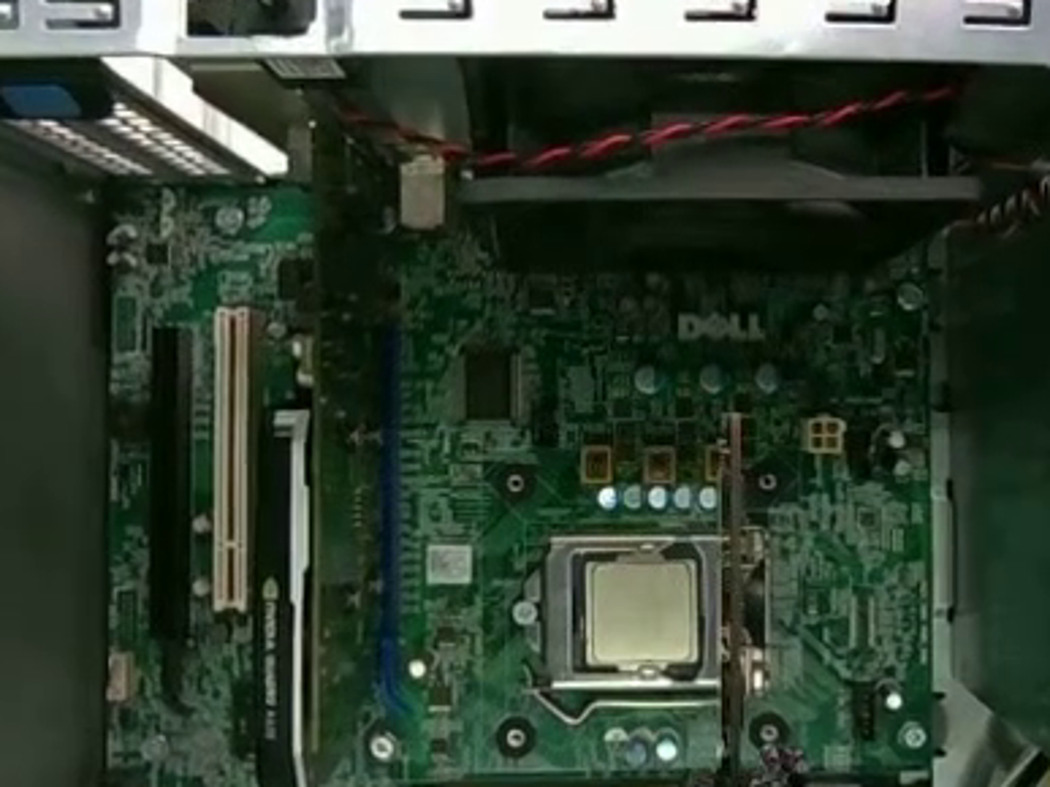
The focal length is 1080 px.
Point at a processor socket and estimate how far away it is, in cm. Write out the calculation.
Location: (628, 601)
Endpoints: (630, 538), (630, 690)
Span in pixels = 690 - 538 = 152 px
Actual span ~ 4.5 cm
Distance from the camera = focal length * actual span / span in pixels = 1080 * 4.5 / 152 = 32.0 cm
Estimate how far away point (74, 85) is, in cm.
18.9
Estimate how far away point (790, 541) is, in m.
0.33
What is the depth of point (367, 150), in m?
0.29
